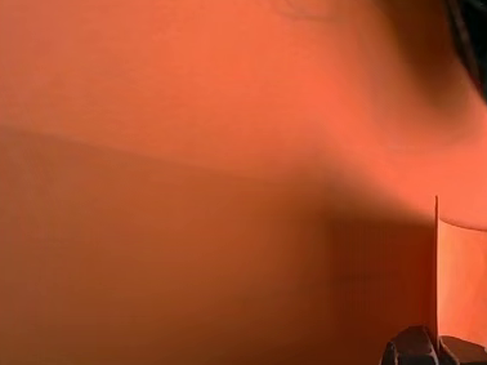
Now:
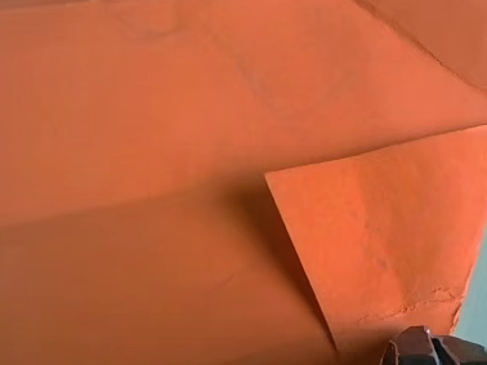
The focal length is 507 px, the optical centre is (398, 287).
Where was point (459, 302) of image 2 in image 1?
out of view
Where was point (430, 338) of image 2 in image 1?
on the gripper
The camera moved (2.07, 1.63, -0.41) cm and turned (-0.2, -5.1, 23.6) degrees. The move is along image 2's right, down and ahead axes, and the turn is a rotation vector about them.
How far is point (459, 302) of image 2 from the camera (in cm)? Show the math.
Same point in image 1: out of view, so can't triangulate
Depth by eye ≈ 10.8 cm
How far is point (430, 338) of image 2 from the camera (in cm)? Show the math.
Same point in image 1: it moves with the camera, so can't triangulate
Depth by eye ≈ 8.9 cm
